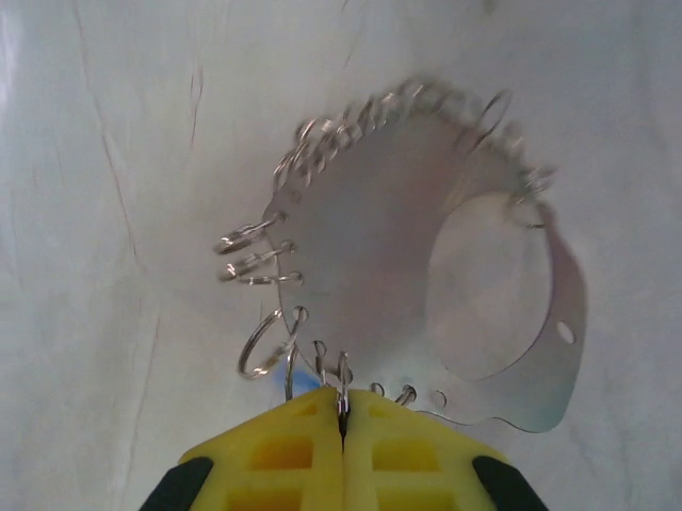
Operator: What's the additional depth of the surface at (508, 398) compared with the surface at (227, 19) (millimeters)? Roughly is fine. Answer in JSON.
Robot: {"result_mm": 43}
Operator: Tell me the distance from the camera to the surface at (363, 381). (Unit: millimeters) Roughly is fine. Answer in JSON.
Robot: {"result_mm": 182}
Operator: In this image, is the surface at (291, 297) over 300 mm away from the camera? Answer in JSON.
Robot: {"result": false}
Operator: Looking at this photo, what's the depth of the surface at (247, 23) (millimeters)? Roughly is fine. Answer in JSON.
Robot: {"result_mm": 176}
